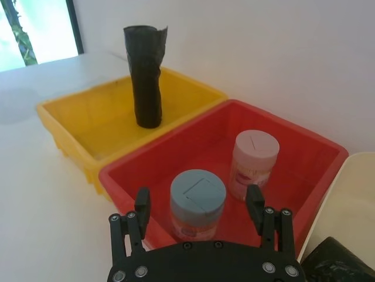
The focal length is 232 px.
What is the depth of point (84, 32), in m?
0.770
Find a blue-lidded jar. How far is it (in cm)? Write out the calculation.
Pixel: (198, 193)
Edge pixels: (170, 204), (224, 204)
Span in the image = 224 − 170 = 54 px
Physical span ≈ 4.4 cm
Distance from the camera = focal length × physical span ÷ span in the image = 232 × 4.4 ÷ 54 = 18.9 cm
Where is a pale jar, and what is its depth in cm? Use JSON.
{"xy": [252, 158], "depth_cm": 23.7}
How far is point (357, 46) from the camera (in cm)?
27.3
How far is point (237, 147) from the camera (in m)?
0.247
